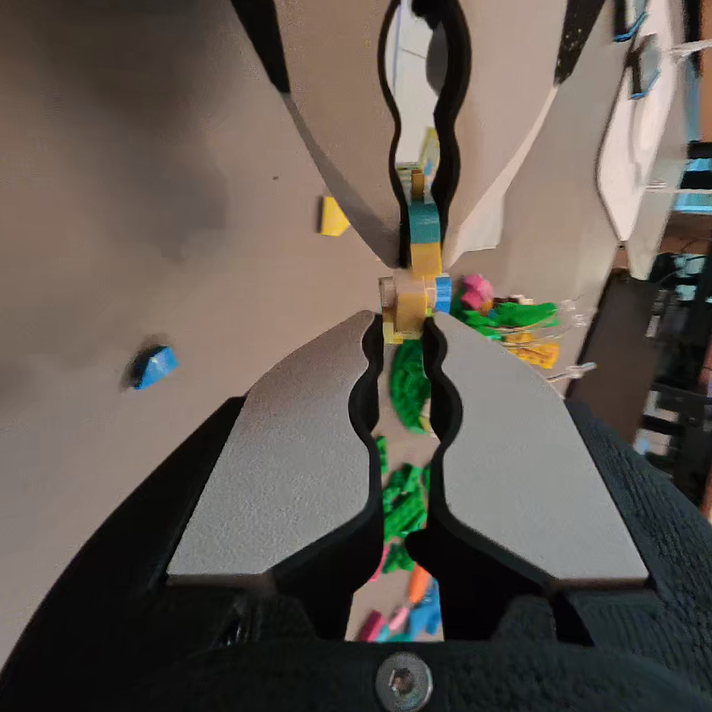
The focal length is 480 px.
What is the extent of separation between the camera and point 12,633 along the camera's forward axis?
0.537 ft

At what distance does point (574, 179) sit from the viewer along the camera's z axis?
1.328 feet

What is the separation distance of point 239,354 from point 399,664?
15.9 cm

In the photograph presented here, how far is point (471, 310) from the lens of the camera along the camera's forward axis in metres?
0.301

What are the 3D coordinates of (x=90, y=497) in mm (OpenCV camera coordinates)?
(-85, 46, 171)

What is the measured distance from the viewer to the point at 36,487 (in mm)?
158

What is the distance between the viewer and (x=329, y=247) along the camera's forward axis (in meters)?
0.220

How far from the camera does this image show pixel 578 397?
0.592 metres

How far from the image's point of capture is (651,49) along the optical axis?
43.1 centimetres

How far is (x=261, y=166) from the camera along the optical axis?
187 mm

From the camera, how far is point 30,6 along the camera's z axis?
13.1 cm

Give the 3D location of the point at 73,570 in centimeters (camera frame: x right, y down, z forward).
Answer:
(-3.7, 2.9, 7.0)

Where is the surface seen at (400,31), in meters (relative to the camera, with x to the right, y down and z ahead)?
(0.023, -0.149, 0.218)
